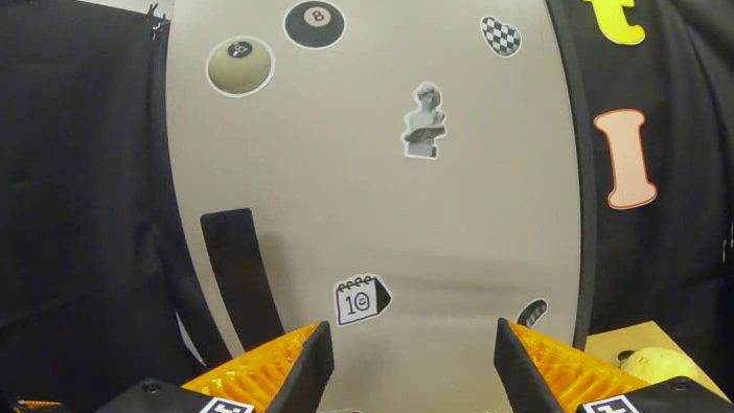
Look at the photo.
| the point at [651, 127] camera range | 66.0 centimetres |
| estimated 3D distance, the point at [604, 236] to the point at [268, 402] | 91.7 centimetres |
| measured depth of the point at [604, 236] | 72.2 centimetres |
